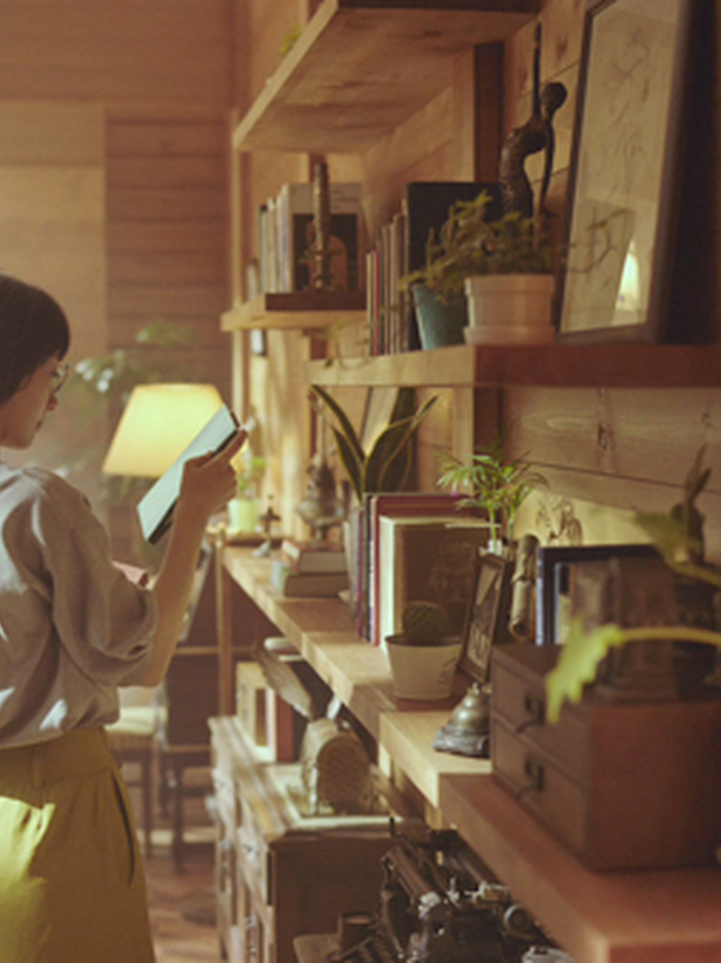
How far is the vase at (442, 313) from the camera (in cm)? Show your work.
Edges: (425, 286), (425, 350)
Actual span ~ 7.8 cm
Span in pixels = 350 - 286 = 64 px
Focal length ~ 1350 px
Depth = focal length * actual span / span in pixels = 1350 * 7.8 / 64 = 164.5 cm
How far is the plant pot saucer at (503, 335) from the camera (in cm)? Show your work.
Edges: (464, 335), (554, 335)
Actual span ~ 8.9 cm
Span in pixels = 554 - 464 = 90 px
Depth = focal length * actual span / span in pixels = 1350 * 8.9 / 90 = 133.5 cm
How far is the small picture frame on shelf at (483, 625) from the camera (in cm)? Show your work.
Edges: (495, 554), (474, 682)
Actual span ~ 16.3 cm
Span in pixels = sqrt((495 - 474)**2 + (682 - 554)**2) = 130 px
Depth = focal length * actual span / span in pixels = 1350 * 16.3 / 130 = 169.3 cm
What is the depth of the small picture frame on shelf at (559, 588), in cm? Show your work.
Edges: (536, 559), (658, 559)
Actual span ~ 12.3 cm
Span in pixels = 658 - 536 = 122 px
Depth = focal length * actual span / span in pixels = 1350 * 12.3 / 122 = 136.1 cm
